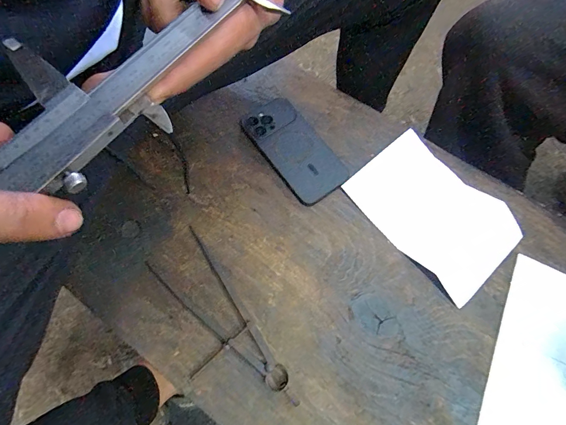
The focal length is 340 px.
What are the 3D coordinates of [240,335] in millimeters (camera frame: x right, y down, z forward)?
(-50, 143, 399)

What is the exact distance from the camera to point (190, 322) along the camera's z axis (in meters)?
0.403

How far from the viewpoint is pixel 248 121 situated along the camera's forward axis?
1.600ft

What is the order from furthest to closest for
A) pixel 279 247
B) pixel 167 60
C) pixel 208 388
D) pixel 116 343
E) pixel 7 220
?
pixel 116 343
pixel 279 247
pixel 208 388
pixel 167 60
pixel 7 220

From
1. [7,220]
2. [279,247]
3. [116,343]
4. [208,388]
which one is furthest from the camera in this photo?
[116,343]

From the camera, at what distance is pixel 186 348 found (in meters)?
0.394

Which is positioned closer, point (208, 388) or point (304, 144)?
point (208, 388)

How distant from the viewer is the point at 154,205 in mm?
438

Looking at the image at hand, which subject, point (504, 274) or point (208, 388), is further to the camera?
point (504, 274)

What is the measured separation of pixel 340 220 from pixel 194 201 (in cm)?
20.0

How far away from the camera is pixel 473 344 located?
1.384 ft

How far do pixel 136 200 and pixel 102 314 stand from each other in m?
0.144

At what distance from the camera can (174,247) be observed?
42.9cm

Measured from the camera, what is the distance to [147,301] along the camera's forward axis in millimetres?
408

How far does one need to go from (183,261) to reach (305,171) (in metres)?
0.204

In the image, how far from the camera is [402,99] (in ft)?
2.932

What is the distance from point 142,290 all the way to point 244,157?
0.220 metres

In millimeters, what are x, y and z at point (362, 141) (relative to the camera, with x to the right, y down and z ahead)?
(118, -107, 501)

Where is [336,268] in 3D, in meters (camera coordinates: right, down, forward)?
(0.068, 0.072, 0.440)

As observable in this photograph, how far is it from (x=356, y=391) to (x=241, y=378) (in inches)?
5.17

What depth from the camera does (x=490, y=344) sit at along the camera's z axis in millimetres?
423

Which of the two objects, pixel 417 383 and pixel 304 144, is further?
pixel 304 144

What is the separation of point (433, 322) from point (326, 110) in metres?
0.327
